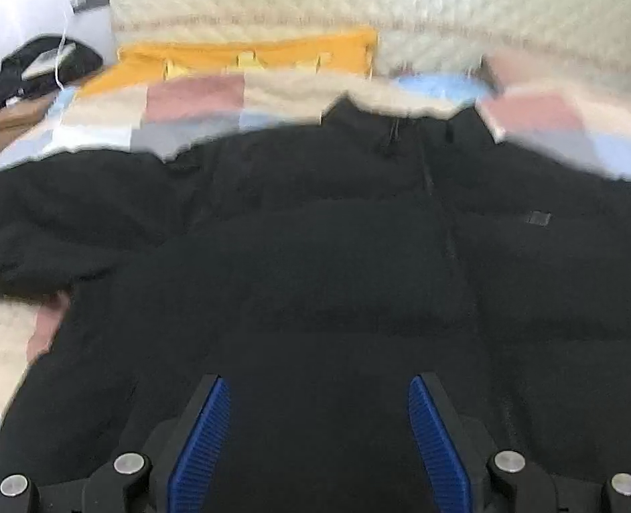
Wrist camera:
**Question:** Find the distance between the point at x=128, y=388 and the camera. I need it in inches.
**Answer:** 8.2 in

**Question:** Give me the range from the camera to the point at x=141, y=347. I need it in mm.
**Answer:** 234 mm

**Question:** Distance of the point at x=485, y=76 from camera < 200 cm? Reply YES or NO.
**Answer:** YES

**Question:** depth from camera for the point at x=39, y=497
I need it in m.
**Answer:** 0.061 m

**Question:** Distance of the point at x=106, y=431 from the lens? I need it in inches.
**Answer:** 7.2 in

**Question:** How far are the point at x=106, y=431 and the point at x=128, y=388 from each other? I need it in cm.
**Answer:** 3.1 cm

